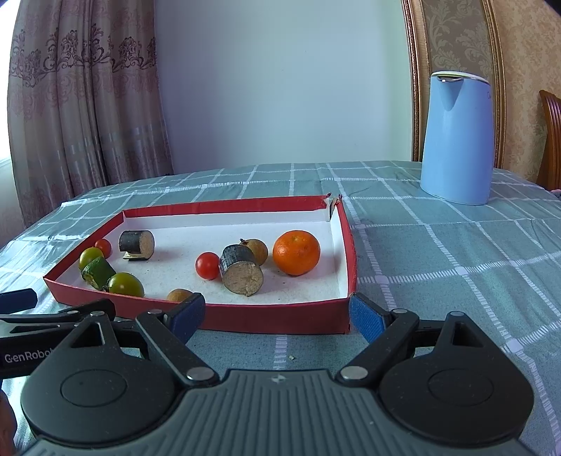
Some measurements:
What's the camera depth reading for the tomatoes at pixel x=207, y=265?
24.1cm

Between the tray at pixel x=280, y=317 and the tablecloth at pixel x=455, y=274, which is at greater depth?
The tablecloth

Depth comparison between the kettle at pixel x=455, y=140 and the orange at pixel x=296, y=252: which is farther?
The kettle

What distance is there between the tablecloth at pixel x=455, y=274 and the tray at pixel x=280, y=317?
18.1cm

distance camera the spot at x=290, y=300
21.5cm

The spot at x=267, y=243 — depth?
29.8cm

